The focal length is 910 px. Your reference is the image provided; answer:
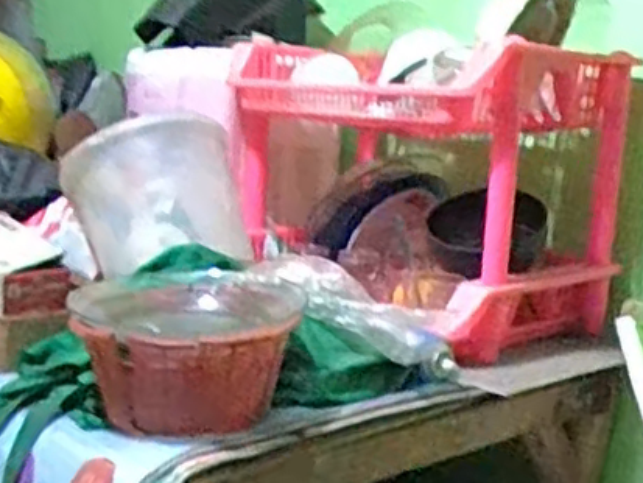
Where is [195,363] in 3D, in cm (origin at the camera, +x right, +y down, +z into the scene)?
(-10.2, 9.9, 74.2)

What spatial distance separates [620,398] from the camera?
1146 millimetres

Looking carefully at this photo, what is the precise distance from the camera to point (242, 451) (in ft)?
2.447

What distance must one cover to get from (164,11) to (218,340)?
663 mm

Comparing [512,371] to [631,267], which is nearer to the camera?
[512,371]

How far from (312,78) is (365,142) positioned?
287 mm

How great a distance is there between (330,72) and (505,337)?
38.7 centimetres

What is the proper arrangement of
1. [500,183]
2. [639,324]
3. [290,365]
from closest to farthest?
[290,365]
[500,183]
[639,324]

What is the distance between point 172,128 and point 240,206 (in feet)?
0.447

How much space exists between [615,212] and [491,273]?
24.7 cm

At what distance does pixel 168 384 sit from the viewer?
75.4cm

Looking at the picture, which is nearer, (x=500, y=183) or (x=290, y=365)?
(x=290, y=365)

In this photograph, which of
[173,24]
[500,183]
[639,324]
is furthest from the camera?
[173,24]

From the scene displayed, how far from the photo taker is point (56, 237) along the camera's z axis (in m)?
1.021

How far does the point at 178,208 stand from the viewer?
1081mm

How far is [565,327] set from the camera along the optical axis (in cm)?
113.1

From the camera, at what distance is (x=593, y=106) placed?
1.118m

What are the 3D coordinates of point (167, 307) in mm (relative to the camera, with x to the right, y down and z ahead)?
(-149, 64, 887)

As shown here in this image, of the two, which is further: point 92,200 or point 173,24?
point 173,24

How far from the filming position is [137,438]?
0.777m

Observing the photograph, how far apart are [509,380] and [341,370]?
0.227 meters

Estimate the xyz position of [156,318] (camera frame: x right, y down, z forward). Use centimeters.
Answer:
(-15.8, 7.4, 87.5)

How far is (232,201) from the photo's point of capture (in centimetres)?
114.1
